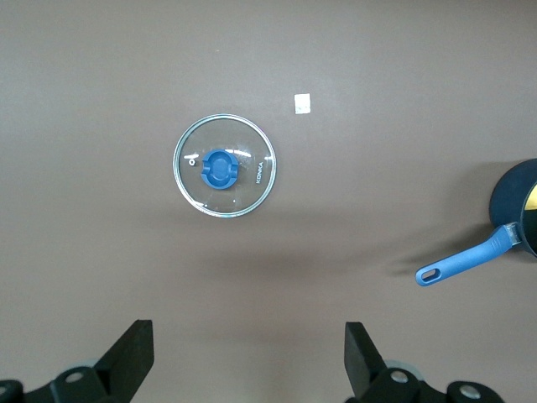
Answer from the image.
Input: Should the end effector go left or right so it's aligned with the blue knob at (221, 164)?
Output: left
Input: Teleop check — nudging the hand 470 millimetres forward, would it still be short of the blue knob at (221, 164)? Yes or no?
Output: no
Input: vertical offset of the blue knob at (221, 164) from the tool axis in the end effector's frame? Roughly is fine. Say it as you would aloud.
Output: ninety-five millimetres up
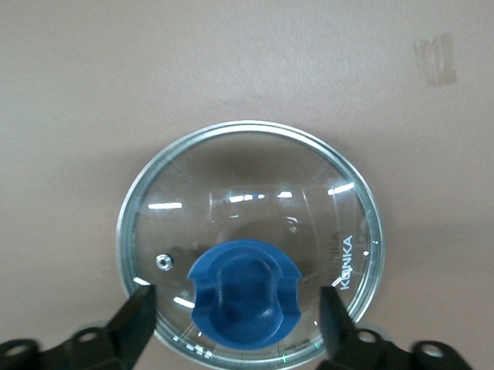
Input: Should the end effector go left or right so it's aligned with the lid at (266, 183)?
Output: right
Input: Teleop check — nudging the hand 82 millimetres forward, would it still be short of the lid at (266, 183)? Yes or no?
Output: no
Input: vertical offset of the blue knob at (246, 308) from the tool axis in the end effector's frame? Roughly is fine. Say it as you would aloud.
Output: nine millimetres down
